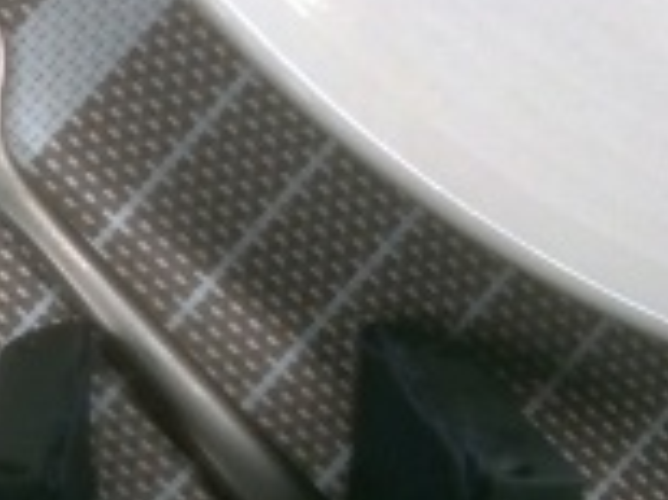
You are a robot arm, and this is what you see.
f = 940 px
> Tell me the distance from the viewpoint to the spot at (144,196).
10.6cm or so.
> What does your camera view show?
A close-up, slightly blurry view shows the edge of a white plate and a metal utensil handle on a brown woven placemat with pale stripes, with two dark gripper fingers at the bottom.
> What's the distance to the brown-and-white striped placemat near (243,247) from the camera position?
Estimated at 10.8cm.
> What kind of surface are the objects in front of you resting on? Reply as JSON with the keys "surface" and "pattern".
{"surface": "woven placemat", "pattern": "brown with pale stripes"}
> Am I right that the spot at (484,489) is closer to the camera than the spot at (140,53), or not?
Yes.
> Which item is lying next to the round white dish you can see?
A metal utensil is lying next to the white dish.
